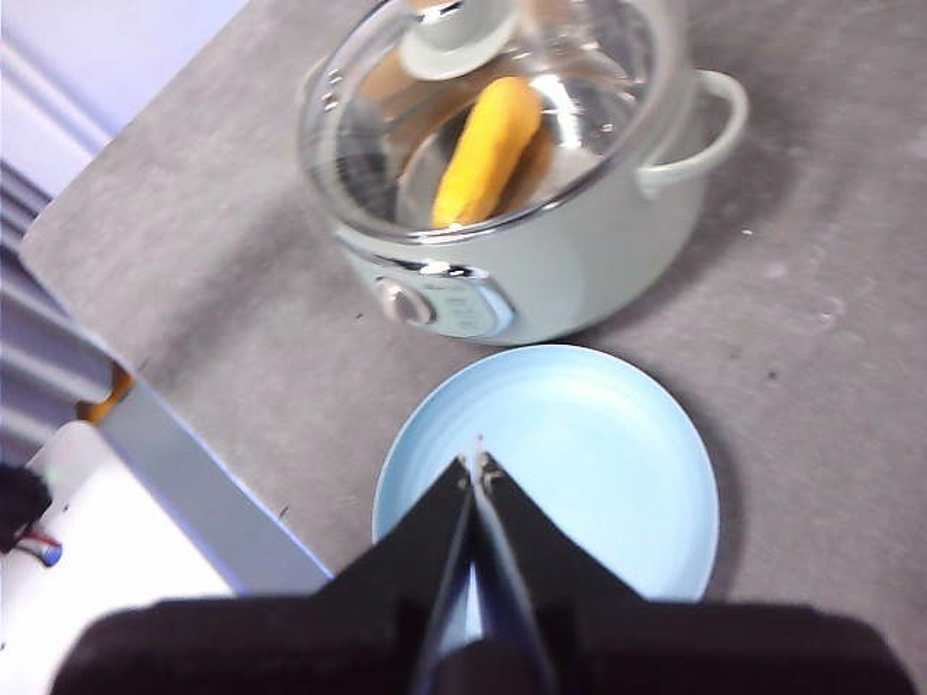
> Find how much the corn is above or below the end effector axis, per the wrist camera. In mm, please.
Measured in the wrist cam image, the corn's vertical distance from the end effector's aim line is 54 millimeters up.
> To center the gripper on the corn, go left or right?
Relative to the gripper, the corn is on the right.
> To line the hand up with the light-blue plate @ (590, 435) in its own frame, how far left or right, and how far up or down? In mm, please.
To center the light-blue plate @ (590, 435) on the tool axis, the gripper moves 71 millimeters right and 123 millimeters down.
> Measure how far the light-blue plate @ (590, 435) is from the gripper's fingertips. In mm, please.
Measured at the fingertips, my distance to the light-blue plate is 277 millimeters.
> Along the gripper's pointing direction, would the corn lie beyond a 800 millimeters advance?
no
